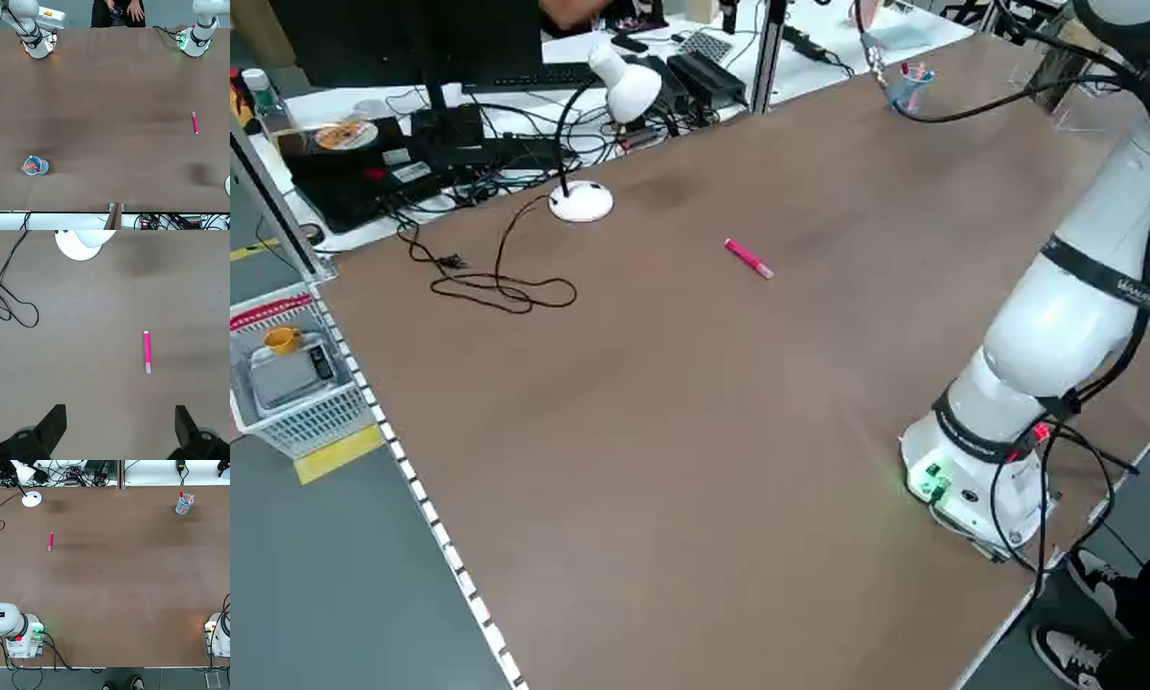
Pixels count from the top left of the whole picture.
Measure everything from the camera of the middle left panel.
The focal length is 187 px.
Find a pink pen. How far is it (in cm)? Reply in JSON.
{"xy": [146, 351], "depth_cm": 58.4}
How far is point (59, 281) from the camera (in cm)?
56.2
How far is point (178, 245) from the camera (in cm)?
53.9
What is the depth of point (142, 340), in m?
0.587
